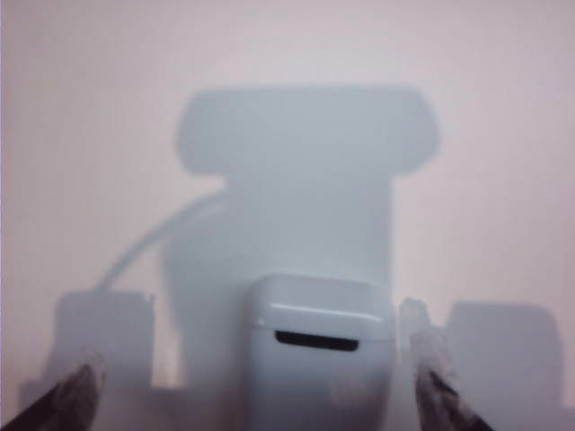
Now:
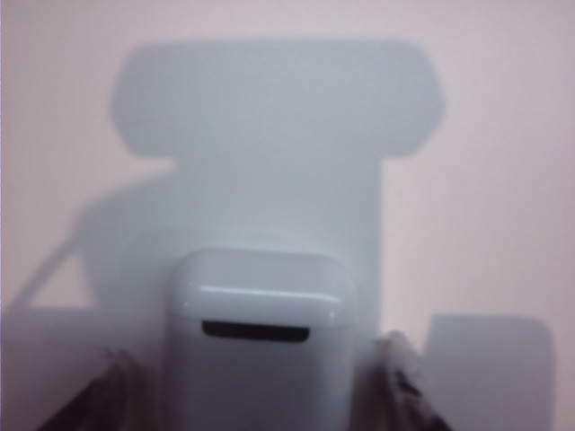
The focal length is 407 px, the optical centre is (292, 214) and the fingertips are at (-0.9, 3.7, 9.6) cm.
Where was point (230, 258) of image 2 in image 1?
[295, 283]
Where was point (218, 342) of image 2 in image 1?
[289, 348]
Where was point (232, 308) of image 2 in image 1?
[298, 322]
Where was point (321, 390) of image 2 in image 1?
[367, 389]
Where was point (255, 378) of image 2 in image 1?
[317, 378]
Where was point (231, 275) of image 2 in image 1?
[296, 296]
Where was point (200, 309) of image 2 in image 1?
[274, 322]
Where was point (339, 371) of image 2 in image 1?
[382, 375]
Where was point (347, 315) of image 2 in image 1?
[388, 331]
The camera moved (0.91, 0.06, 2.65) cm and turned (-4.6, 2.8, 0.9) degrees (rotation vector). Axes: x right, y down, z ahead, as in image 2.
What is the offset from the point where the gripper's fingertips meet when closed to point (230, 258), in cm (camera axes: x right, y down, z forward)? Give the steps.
Match in image 1: (295, 283)
Lens distortion: small
With the camera's turn undone = (295, 283) rotated by (4.6, -2.8, -0.9) degrees = (276, 250)
Disparity in x = 276 - 230 = 46 px
Pixels from centre = 276 - 292 = -16 px
Depth = (focal length · move right - pixels from centre · move ahead) / disparity = (407 · 0.91 - (-16) · 2.65) / 46 = (370.37 - (-42.4)) / 46 = 412.77 / 46 = 9.0 cm
Right of the camera = (x - centre x) · depth / focal length = (230 - 292) · 9.0 / 407 = -1.4 cm
Down from the camera = (y - centre y) · depth / focal length = (258 - 214) · 9.0 / 407 = 1.0 cm
Offset = (right, down, depth) - fingertips = (-1.4, 1.0, 9.0) - (-0.9, 3.7, 9.6) = (-0.5, -2.7, -0.6) cm
Is that point where the fingertips would close? no
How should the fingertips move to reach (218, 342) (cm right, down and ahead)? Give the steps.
Match in image 1: (289, 348)
Lens distortion: small
With the camera's turn undone = (289, 348) rotated by (4.6, -2.8, -0.9) degrees = (271, 313)
Disparity in x = 271 - 218 = 53 px
Pixels from centre = 271 - 292 = -21 px
Depth = (focal length · move right - pixels from centre · move ahead) / disparity = (407 · 0.91 - (-21) · 2.65) / 53 = (370.37 - (-55.65)) / 53 = 426.02 / 53 = 8.0 cm
Right of the camera = (x - centre x) · depth / focal length = (218 - 292) · 8.0 / 407 = -1.5 cm
Down from the camera = (y - centre y) · depth / focal length = (342 - 214) · 8.0 / 407 = 2.5 cm
Offset = (right, down, depth) - fingertips = (-1.5, 2.5, 8.0) - (-0.9, 3.7, 9.6) = (-0.6, -1.2, -1.6) cm
Is that point where the fingertips would close? no
